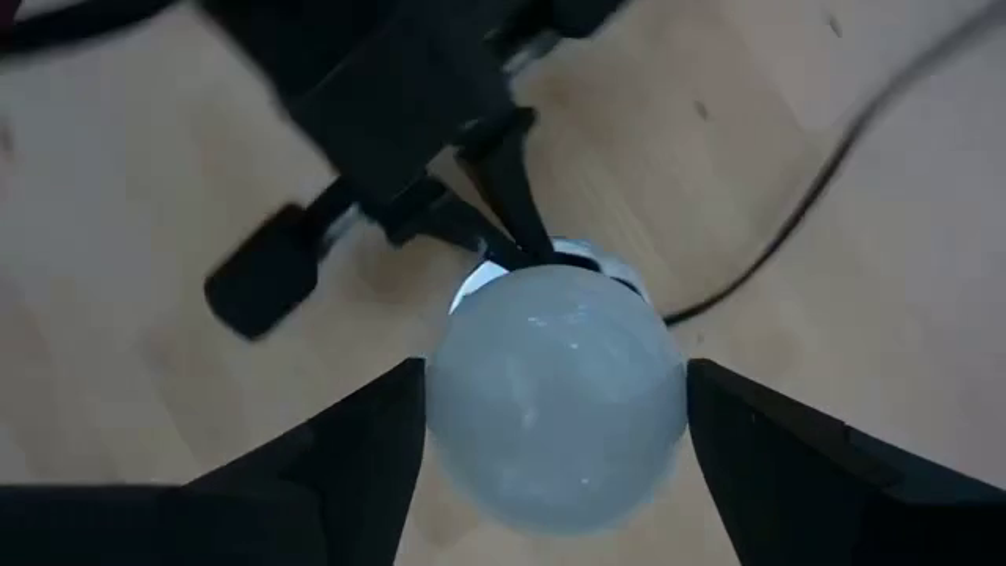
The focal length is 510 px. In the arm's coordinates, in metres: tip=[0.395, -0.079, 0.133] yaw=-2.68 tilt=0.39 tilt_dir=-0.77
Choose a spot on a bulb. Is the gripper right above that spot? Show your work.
Bulb: at (557, 362)
Spot straight below the gripper: (556, 373)
Error right in the image ≈ 0.001 m
Error up in the image ≈ 0.004 m
Image right, in the arm's axes = (cos(yaw), sin(yaw)) = (cos(-2.68), sin(-2.68)) = (-0.895, -0.445)
Image up, in the arm's axes = (-sin(yaw), cos(yaw)) = (0.445, -0.895)
Move = error right × image right + error up × image up = 0.001 × (-0.895, -0.445) + 0.004 × (0.445, -0.895) = (0.001, -0.004) m
New position = tip + move = (0.395, -0.079) + (0.001, -0.004) = (0.396, -0.083) m
Length of the move = √(0.001² + (-0.004)²) = 0.004 m
Lined up (within 0.02 m)? 0.004 < 0.02, so yes
